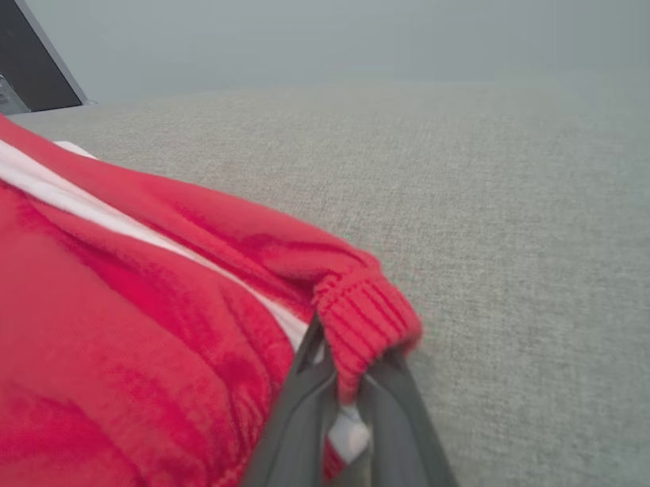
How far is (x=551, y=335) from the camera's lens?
0.313ft

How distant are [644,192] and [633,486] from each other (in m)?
0.097

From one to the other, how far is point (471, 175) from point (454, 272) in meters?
0.053

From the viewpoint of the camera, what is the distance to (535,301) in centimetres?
10.4

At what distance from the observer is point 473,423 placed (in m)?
0.085

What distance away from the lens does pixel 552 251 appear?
0.116 metres

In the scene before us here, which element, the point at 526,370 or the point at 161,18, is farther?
the point at 161,18

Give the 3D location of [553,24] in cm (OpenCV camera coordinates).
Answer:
(24.7, -23.6, 42.7)

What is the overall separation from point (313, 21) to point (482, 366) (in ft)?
1.758

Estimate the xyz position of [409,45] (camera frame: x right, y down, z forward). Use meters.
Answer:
(0.105, -0.242, 0.497)

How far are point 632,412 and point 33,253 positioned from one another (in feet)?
0.615

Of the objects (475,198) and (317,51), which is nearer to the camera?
(475,198)

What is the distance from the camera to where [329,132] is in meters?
0.212

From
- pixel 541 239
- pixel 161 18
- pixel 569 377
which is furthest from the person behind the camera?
pixel 161 18

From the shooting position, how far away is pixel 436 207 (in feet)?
0.471

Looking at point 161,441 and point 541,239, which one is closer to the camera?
point 161,441

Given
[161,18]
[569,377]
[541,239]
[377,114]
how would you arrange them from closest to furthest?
[569,377], [541,239], [377,114], [161,18]

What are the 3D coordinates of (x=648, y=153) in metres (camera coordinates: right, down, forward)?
(0.117, -0.033, 0.138)

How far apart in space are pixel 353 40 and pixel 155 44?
0.321 meters

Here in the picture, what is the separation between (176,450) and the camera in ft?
0.285

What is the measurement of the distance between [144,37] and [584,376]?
728 millimetres

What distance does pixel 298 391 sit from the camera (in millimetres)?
72

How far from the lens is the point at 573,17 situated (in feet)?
1.366
